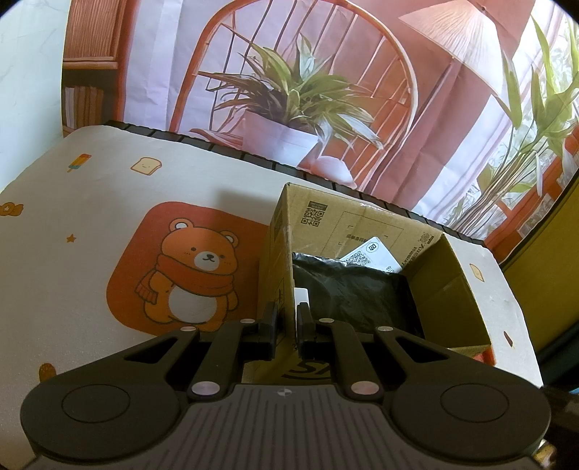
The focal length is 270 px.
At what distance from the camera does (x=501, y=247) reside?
582 millimetres

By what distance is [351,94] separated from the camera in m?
0.39

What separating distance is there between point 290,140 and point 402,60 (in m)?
0.25

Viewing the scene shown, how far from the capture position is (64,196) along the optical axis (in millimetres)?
257

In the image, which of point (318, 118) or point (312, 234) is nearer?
point (312, 234)

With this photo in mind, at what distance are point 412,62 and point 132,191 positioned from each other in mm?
469

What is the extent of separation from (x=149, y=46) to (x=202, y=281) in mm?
423

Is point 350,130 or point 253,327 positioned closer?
point 253,327

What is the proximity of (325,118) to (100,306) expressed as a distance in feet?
1.41

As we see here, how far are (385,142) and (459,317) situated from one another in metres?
0.34

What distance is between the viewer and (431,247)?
1.008ft

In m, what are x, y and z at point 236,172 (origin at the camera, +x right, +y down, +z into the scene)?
(-0.081, -0.113, 0.412)

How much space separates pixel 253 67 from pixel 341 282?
0.36m

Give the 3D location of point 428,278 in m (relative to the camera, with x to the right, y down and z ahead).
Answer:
(0.179, 0.044, 0.308)

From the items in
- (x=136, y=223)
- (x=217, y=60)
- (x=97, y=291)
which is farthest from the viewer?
(x=217, y=60)

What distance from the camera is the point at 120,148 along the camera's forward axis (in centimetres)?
36.4

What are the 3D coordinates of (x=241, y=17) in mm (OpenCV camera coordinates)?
(-72, -357, 308)

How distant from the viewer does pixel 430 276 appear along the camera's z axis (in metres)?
0.30

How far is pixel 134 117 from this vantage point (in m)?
0.43

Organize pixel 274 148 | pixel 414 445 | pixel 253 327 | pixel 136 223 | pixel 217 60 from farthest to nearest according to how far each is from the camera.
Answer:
pixel 274 148 > pixel 217 60 > pixel 136 223 > pixel 253 327 > pixel 414 445

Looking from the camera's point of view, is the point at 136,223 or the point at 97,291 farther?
the point at 136,223

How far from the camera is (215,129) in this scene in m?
0.46

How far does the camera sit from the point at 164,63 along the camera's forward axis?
0.36 meters
